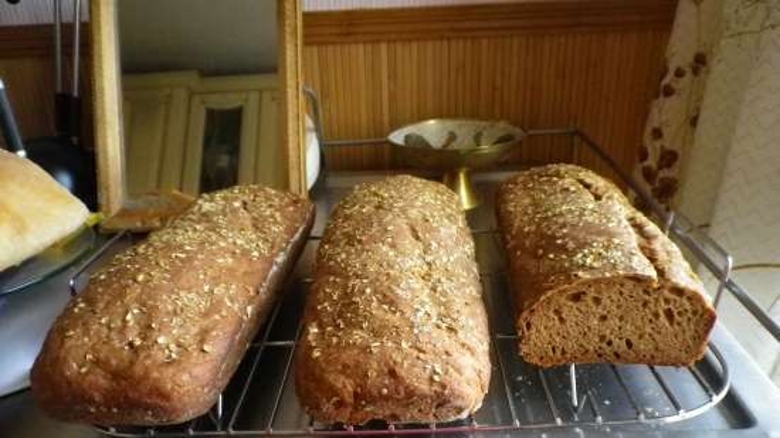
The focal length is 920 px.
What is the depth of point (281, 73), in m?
0.783
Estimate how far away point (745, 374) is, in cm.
60.4
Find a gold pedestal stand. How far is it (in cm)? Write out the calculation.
Position in the image: (454, 149)
Edges: (394, 150), (519, 142)
Apparent size = sqrt((519 - 394)^2 + (150 - 142)^2) = 125 px
Real size ≈ 11.5 cm
Distance from the camera = focal length * real size / apparent size = 920 * 11.5 / 125 = 84.6 cm
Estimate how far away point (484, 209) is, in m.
0.848
